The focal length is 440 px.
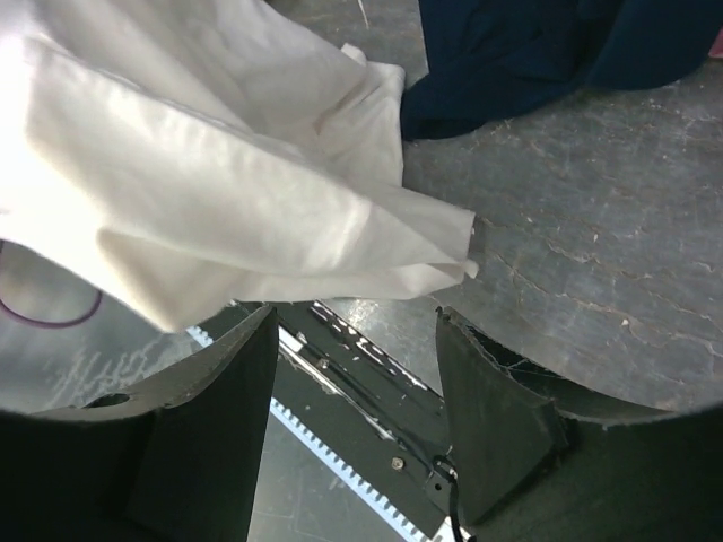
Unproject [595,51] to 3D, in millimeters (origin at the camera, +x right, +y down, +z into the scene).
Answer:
(196, -185, 364)

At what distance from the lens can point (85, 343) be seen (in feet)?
1.907

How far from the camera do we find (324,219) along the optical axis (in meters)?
0.206

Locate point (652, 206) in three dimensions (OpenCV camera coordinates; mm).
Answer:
(259, -59, 388)

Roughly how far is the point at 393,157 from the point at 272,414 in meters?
0.306

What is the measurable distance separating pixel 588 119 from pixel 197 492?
459mm

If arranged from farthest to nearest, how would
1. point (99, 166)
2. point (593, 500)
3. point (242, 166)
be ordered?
point (242, 166) → point (99, 166) → point (593, 500)

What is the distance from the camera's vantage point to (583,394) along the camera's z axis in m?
0.079

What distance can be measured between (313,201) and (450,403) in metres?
0.113

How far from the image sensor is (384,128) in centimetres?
47.2

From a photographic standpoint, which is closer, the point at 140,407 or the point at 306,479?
the point at 140,407

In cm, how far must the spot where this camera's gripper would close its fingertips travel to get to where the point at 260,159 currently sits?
8.9

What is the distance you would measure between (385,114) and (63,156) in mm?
364

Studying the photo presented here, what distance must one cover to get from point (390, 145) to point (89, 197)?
35.0 centimetres

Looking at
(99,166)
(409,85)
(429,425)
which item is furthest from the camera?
(409,85)

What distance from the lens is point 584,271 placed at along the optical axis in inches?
15.69

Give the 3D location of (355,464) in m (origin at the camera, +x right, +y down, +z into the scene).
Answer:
(-0.006, 0.192, 0.439)

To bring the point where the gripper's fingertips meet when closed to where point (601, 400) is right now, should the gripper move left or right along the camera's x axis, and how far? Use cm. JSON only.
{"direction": "right", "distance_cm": 4.3}

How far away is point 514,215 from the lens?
1.400 feet

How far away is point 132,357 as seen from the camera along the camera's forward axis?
1.809 feet

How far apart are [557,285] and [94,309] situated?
56.8cm

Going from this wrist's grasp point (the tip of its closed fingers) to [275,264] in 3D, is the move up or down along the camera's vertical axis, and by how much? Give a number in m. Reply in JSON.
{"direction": "up", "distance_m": 0.020}

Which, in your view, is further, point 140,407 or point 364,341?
point 364,341

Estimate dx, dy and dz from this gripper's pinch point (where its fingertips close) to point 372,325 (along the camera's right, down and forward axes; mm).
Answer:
(13, 38, 307)

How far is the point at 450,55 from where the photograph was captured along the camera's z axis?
465 millimetres

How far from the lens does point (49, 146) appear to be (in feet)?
0.514

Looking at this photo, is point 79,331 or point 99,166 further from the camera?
point 79,331
